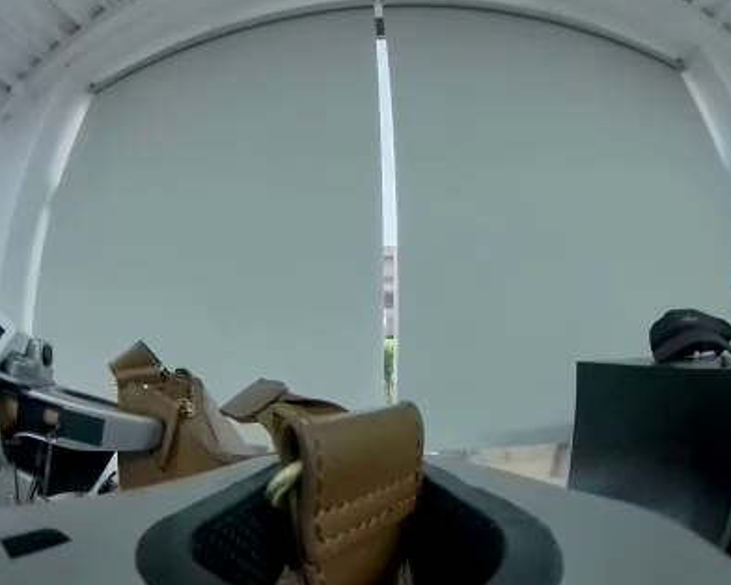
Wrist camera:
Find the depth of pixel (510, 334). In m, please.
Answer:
0.73 m
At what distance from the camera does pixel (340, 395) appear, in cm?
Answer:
77 cm
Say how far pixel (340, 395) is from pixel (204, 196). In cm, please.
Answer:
83 cm
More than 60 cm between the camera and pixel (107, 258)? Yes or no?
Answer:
Yes
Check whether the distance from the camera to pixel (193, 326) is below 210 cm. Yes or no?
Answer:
Yes
